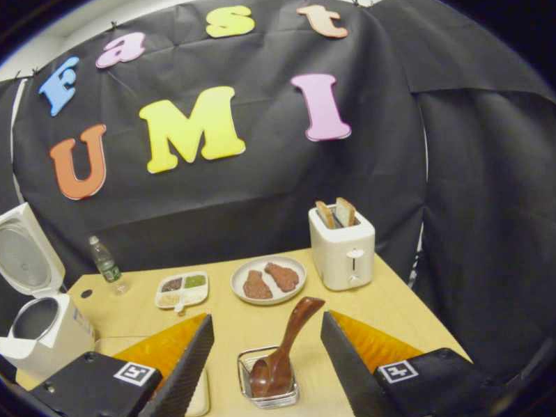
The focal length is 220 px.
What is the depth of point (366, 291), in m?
0.500
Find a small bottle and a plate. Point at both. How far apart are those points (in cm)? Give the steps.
Small bottle: pixel (103, 258), depth ≈ 57.4 cm
Plate: pixel (286, 262), depth ≈ 65.7 cm
Offset in the image plane ≈ 57.4 cm
Depth offset = 65.7 - 57.4 = 8.3 cm
Total distance = sqrt(offset in the image plane^2 + depth offset^2) = sqrt(57.4^2 + 8.3^2) = 58.0 cm
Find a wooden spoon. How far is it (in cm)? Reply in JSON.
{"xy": [270, 373], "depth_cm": 24.6}
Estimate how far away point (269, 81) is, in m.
0.658
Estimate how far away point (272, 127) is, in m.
0.715
